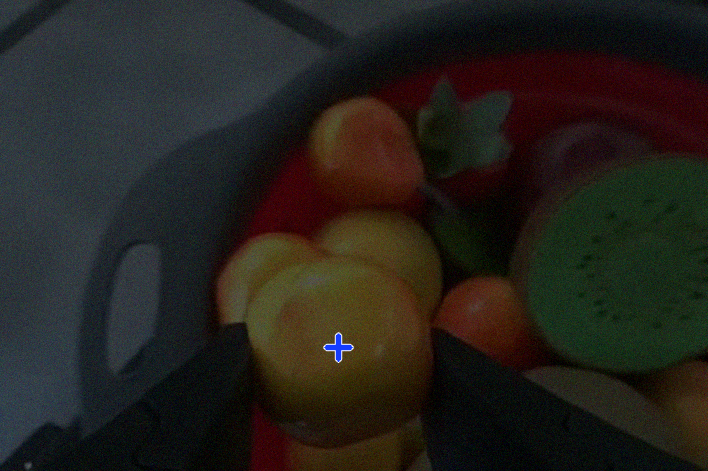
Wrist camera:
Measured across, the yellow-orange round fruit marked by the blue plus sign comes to 27 mm.
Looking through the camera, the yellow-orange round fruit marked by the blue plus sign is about 90 mm away.
